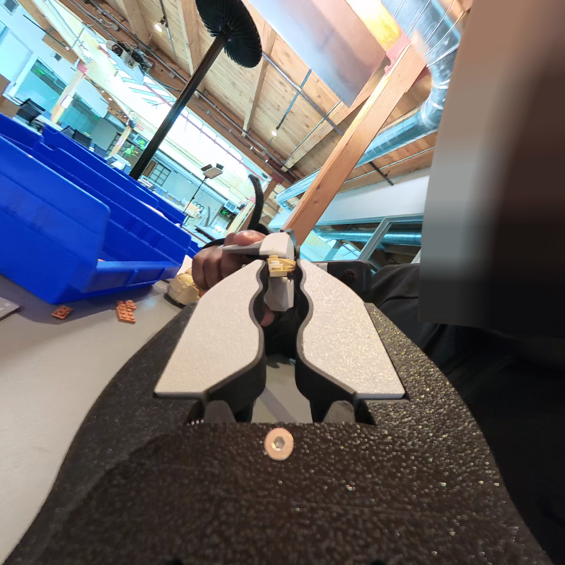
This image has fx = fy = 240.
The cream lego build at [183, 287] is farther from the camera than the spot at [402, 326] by 49 mm.
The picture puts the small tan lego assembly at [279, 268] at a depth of 134 mm.
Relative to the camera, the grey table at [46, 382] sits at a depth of 147 mm.
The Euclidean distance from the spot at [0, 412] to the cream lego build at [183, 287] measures 259 mm.
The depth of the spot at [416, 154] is 3284 mm.
